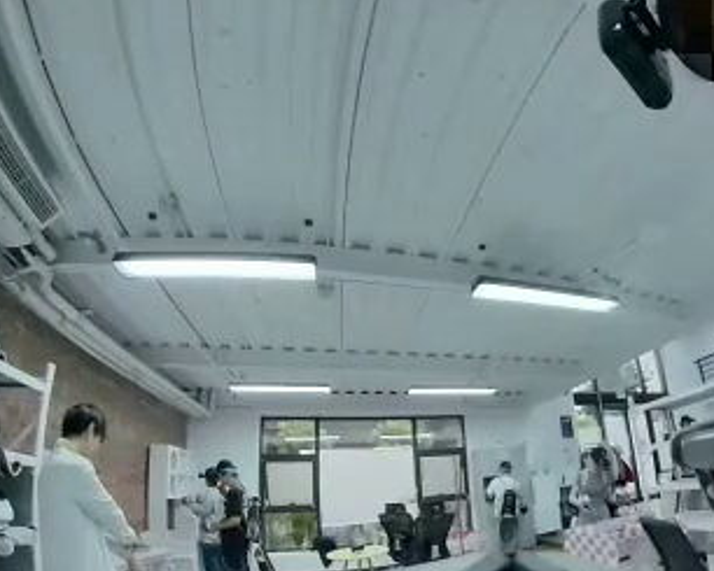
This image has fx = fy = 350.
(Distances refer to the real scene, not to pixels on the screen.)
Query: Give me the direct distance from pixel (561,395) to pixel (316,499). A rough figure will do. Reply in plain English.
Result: My estimate is 13 ft.
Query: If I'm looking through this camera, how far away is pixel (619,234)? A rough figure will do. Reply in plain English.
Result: 7 ft, roughly.
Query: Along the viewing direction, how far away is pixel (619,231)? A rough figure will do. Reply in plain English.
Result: I'd say 7 ft.
